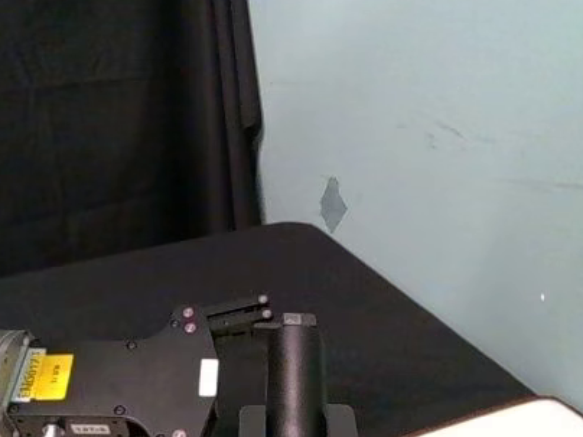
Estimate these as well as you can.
Which one is less deep in the scene, the point at x=19, y=342 or the marker located at x=296, y=387?
the marker located at x=296, y=387
Distance of the point at x=348, y=227 from the lens? Roughly is fine.
69 cm
Please tell me the depth of the point at x=297, y=126 as seen from the camera. Roughly is fine.
77 cm
What's the z-distance of the point at x=18, y=434 from the camera? Roughly is fine.
26 cm
Distance of the point at x=85, y=22 from the lens? Roughly is fine.
76 cm
Which is nearer to the camera, would you say: the point at x=18, y=354 or the point at x=534, y=130?
the point at x=18, y=354
